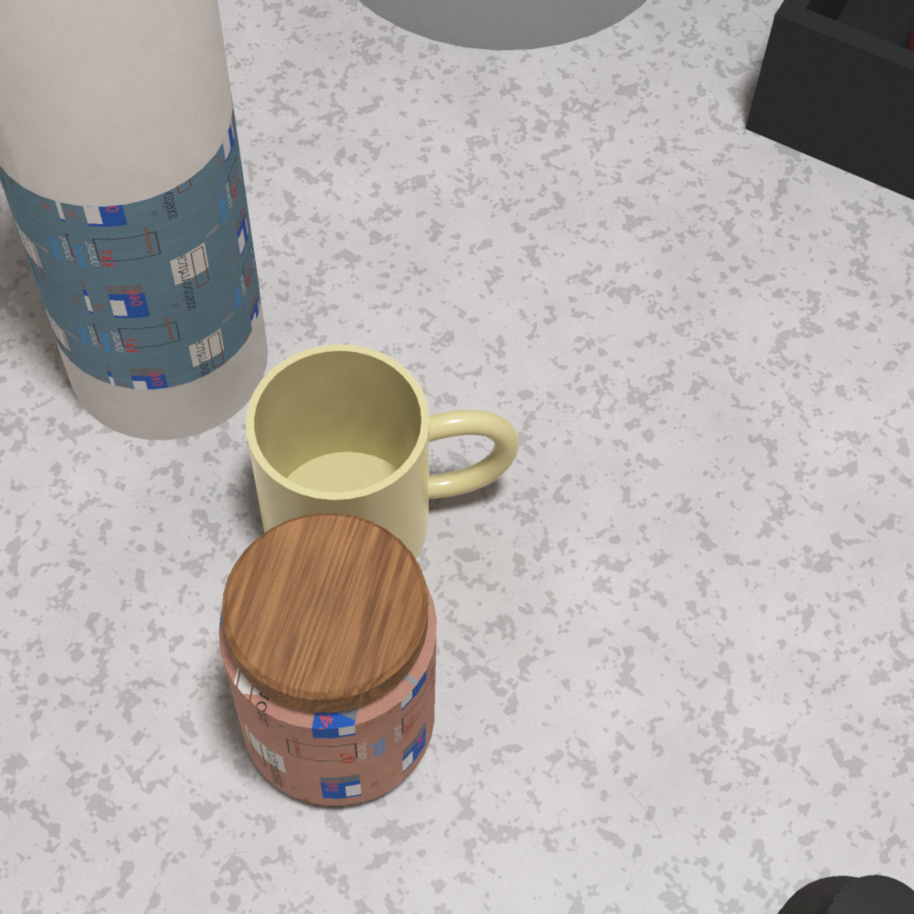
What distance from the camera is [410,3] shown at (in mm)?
783

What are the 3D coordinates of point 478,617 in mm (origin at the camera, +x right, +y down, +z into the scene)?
(9, 65, 634)

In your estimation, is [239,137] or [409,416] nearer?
[409,416]

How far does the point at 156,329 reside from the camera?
0.60m

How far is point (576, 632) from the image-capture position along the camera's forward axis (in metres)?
0.63

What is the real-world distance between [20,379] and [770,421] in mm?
329

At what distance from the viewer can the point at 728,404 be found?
2.262 ft

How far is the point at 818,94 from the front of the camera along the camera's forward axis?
731 mm

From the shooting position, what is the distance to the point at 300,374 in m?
0.61

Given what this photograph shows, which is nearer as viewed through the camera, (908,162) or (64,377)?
(64,377)

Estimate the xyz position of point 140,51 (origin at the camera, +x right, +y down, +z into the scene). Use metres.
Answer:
(-0.099, -0.126, 0.488)

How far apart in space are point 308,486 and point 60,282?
136 millimetres

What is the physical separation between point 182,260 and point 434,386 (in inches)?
5.95

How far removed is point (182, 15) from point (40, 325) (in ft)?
0.81

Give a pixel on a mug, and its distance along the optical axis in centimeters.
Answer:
(359, 442), 66.1 centimeters

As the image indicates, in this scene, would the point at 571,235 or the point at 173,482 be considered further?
the point at 571,235

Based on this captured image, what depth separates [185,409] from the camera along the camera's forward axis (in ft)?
2.16

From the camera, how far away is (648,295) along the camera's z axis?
2.359 ft
